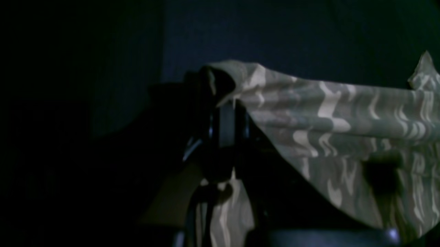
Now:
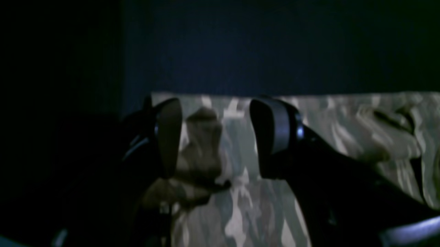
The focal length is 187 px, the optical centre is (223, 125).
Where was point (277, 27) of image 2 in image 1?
[325, 36]
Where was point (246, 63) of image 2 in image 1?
[296, 65]
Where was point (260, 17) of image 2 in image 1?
[310, 22]
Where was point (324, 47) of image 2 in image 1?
[363, 63]
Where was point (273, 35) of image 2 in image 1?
[321, 42]
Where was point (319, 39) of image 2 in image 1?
[360, 56]
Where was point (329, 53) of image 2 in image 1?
[368, 70]
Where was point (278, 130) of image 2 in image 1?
moved
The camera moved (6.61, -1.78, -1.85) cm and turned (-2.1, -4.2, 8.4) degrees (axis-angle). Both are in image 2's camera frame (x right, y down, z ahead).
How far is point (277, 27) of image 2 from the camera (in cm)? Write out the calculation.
Match in image 1: (325, 36)
Lens distortion: small
Corrected for the turn = (325, 36) rotated by (2.1, 4.2, -8.4) degrees = (330, 7)
Parallax in x = 330 - 277 = 53 px
Pixels from centre = 330 - 223 = 107 px
Depth = (focal length * move right - pixels from centre * move ahead) / parallax = (187 * 6.61 - 107 * (-1.85)) / 53 = (1236.07 - (-197.95)) / 53 = 1434.02 / 53 = 27.1 cm
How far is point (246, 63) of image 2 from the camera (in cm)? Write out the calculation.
Match in image 1: (296, 65)
Lens distortion: small
Corrected for the turn = (296, 65) rotated by (2.1, 4.2, -8.4) degrees = (303, 44)
Parallax in x = 303 - 246 = 57 px
Pixels from centre = 303 - 223 = 80 px
Depth = (focal length * move right - pixels from centre * move ahead) / parallax = (187 * 6.61 - 80 * (-1.85)) / 57 = (1236.07 - (-148)) / 57 = 1384.07 / 57 = 24.3 cm
